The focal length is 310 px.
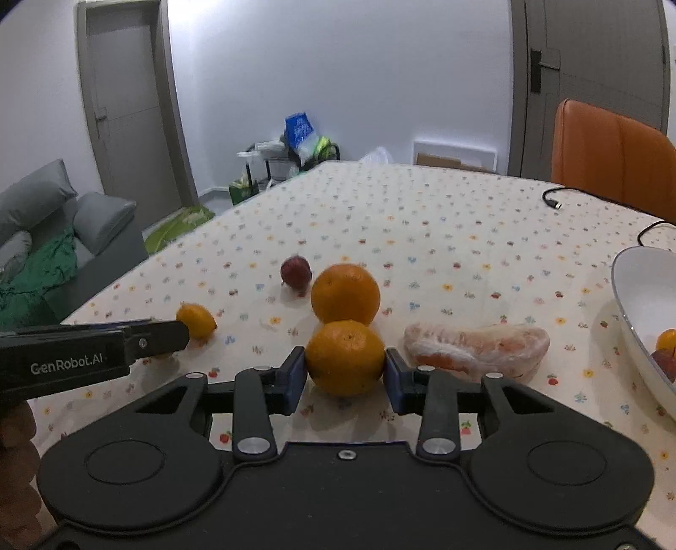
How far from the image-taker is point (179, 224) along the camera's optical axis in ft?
7.278

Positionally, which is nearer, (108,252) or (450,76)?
(108,252)

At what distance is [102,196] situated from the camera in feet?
4.366

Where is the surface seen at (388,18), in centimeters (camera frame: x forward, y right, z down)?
(122.7, 21.5, -137.0)

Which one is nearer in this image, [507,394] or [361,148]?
[507,394]

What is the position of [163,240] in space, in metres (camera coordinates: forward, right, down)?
(2.031, -1.352, -0.293)

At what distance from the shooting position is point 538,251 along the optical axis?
25.5cm

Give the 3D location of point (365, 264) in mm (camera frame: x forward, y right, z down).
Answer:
(257, 14, -13)

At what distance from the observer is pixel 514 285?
0.719 feet

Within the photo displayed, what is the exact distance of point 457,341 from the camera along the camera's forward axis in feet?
0.521

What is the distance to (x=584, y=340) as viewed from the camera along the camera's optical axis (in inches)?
6.42

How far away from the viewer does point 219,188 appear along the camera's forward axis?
2519 mm

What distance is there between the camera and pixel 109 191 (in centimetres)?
183.1

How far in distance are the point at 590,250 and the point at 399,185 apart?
25.7cm

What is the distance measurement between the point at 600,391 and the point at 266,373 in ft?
0.583

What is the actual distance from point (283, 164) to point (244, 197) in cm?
35.9

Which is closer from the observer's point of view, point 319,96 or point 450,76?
point 450,76

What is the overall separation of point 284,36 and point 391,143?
3.291ft

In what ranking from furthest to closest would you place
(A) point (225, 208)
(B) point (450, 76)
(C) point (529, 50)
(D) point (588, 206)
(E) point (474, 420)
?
(A) point (225, 208) → (B) point (450, 76) → (C) point (529, 50) → (D) point (588, 206) → (E) point (474, 420)

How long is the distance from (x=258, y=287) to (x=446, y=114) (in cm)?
156.3

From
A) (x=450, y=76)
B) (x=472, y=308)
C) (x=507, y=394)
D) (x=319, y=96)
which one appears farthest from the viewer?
(x=319, y=96)

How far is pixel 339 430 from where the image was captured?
0.140m

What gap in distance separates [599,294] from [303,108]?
196.3 centimetres
